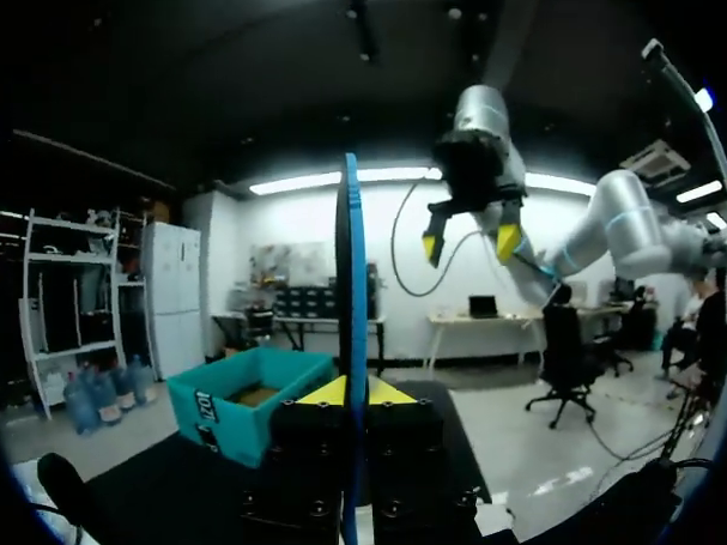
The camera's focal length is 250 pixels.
Can you tell how far the spot at [315, 265] is from the camera?
about 3.15 m
I'd like the distance from the camera to the spot at [562, 173].
about 2.46 m
Depth of the spot at [292, 97] from the viewer?
about 2.35 m
